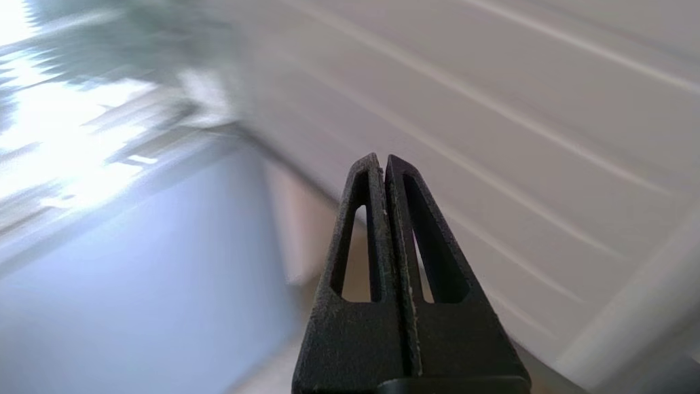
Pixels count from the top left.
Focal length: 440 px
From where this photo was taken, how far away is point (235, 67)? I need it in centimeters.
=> 48.2 cm
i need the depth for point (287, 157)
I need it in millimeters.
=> 518 mm
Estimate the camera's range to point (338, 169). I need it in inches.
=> 17.7 in
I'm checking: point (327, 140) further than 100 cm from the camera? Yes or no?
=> No
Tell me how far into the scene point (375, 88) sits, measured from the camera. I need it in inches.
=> 13.2 in
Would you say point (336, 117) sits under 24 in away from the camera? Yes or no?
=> Yes
